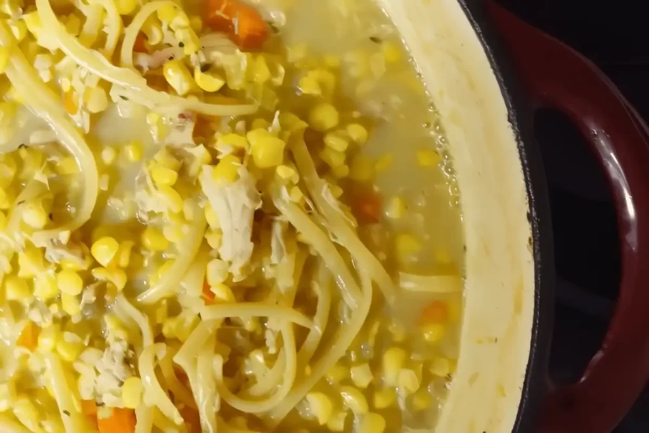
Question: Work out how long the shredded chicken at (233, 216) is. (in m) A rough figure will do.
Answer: approx. 0.03m

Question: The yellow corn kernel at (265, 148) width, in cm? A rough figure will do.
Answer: approx. 1cm

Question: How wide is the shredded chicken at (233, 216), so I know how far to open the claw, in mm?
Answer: approx. 12mm

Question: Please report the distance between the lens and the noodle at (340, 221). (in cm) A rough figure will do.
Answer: approx. 25cm

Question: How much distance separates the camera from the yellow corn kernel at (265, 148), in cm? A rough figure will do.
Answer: approx. 25cm

